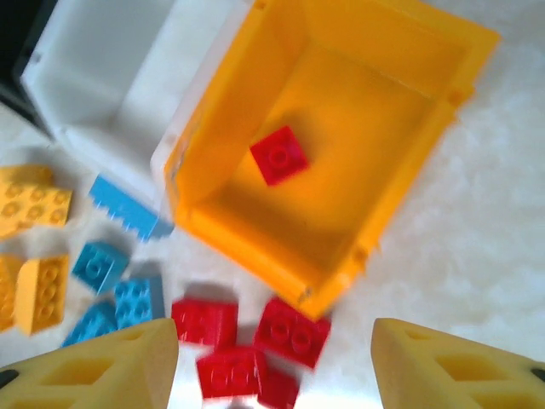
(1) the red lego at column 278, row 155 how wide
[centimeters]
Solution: 3.1 centimeters
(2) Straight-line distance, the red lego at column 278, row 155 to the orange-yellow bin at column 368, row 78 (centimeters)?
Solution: 8.6 centimeters
